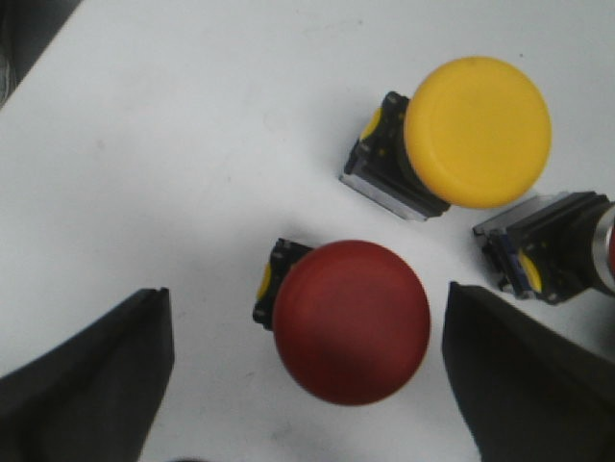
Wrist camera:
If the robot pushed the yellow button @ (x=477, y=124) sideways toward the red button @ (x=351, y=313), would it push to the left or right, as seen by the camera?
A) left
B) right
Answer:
A
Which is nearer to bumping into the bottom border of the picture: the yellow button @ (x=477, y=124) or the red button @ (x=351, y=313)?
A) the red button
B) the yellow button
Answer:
A
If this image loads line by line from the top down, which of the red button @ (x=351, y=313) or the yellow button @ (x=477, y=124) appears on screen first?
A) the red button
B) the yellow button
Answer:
B
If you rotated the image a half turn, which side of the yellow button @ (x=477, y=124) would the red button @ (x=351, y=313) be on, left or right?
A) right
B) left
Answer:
A
